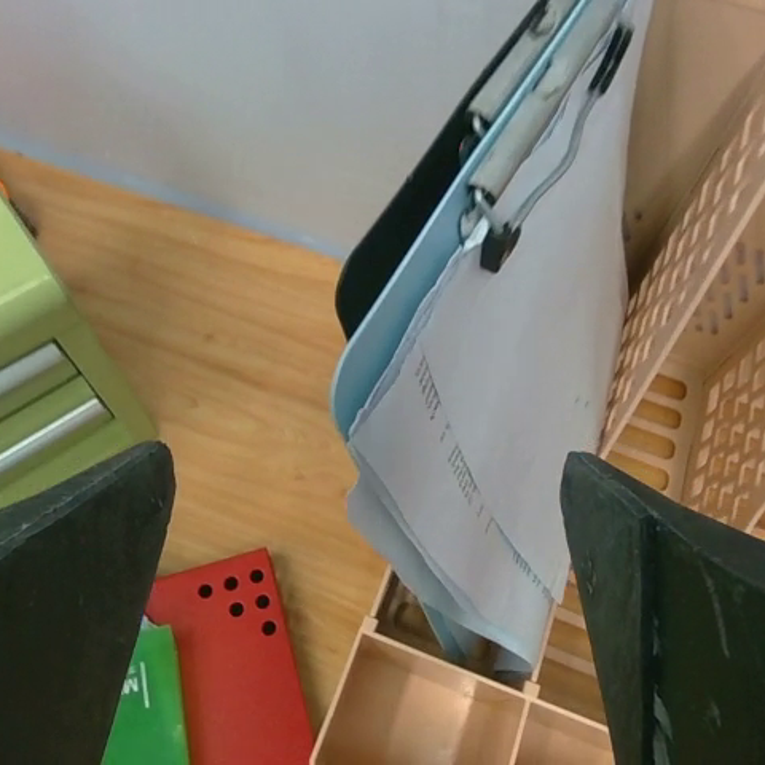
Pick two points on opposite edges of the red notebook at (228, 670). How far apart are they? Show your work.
Actual size: about 6.1 cm
Opposite edges: (181, 683), (292, 653)
Apparent size = sqrt((292 - 181)^2 + (683 - 653)^2) = 115 px
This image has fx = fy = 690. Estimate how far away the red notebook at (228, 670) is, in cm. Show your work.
Depth = focal length * actual size / apparent size = 690 * 6.1 / 115 = 36.6 cm
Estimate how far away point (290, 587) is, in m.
0.41
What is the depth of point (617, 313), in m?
0.37
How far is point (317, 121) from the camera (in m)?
0.42
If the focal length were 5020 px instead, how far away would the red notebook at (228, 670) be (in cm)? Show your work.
Depth = focal length * actual size / apparent size = 5020 * 6.1 / 115 = 266.3 cm
